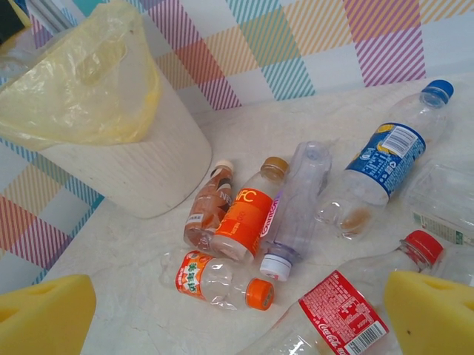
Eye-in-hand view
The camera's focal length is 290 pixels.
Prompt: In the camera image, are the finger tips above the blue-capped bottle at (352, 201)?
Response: no

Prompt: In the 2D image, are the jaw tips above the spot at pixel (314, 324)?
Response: yes

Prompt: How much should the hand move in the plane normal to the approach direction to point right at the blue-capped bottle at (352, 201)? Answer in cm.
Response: 12.1 centimeters to the right, 8.1 centimeters down

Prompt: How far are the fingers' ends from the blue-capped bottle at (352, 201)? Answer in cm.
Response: approx 24.0 centimeters

